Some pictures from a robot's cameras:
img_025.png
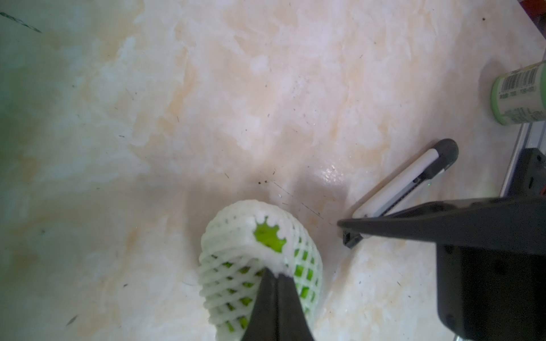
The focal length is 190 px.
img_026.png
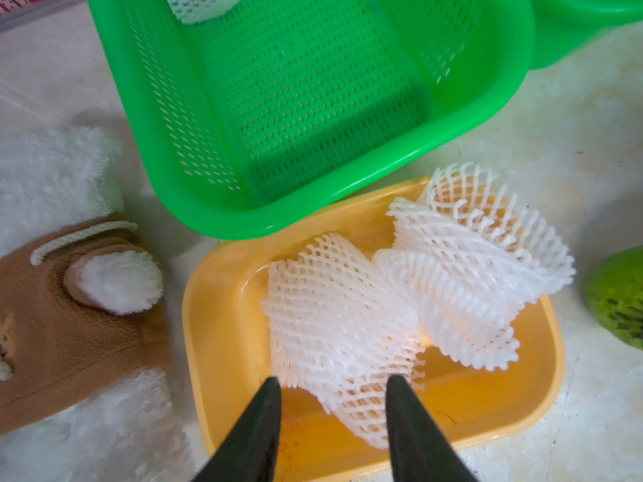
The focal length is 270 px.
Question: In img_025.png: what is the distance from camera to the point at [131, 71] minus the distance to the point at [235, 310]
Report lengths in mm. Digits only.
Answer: 38

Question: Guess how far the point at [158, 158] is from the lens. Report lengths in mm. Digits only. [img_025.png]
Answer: 139

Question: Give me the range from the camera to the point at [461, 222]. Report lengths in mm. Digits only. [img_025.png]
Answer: 84

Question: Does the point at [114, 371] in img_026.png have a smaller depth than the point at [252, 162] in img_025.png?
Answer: no

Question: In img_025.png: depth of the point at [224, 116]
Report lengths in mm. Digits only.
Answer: 152

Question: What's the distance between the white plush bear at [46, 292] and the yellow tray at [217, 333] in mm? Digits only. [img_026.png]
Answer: 111

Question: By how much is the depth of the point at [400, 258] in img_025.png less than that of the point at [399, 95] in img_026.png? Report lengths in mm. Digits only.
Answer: 60

